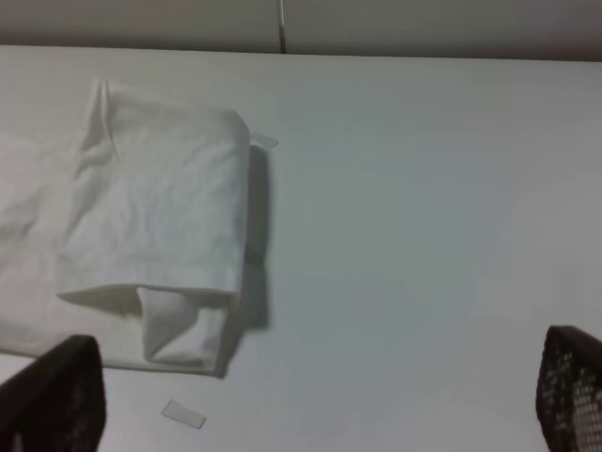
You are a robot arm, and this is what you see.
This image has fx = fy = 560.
Question: Fingertips to the small white strip seen at x=174, y=410, what's the distance? Tell me briefly.
Answer: About 28.2cm straight-line.

Question: Is the cloth seen at x=155, y=228 left or right of the robot hand? Tell me briefly.
Answer: left

Question: How far forward, along the gripper's axis, is the cloth seen at x=155, y=228 from the tips of the jaws? Tell me briefly.
Answer: It's 31.0cm.

